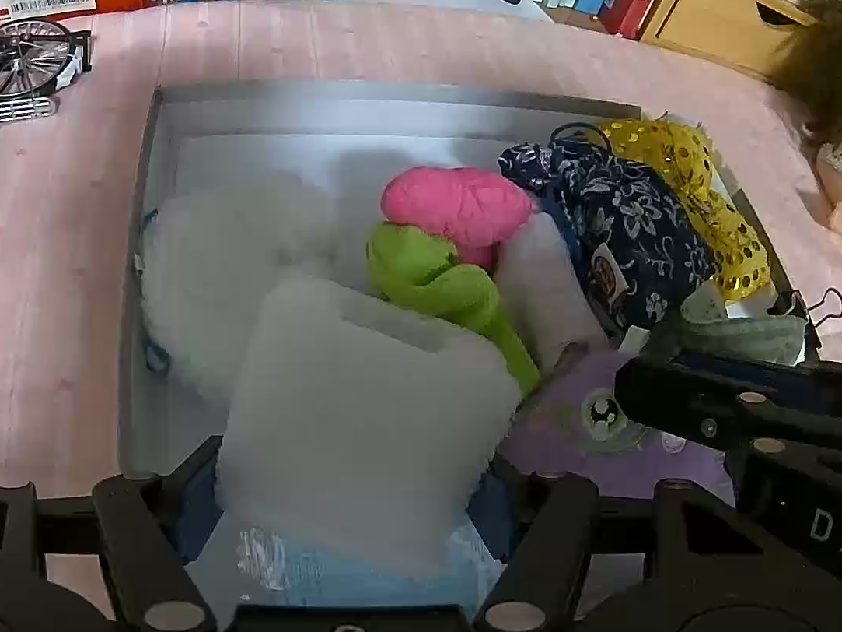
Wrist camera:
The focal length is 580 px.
* **the white foam block at x=367, y=423 - width:** 5.8 cm
